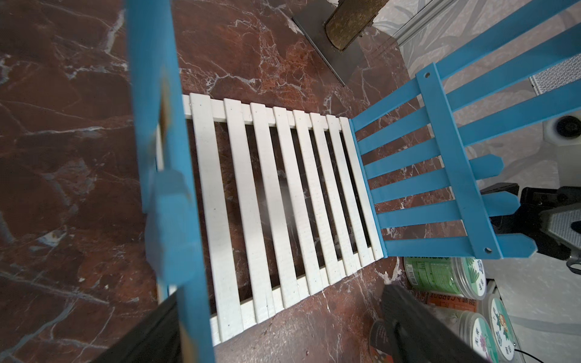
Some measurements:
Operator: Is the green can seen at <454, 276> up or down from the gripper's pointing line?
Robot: down
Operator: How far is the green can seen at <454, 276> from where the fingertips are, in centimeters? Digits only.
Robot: 32.3
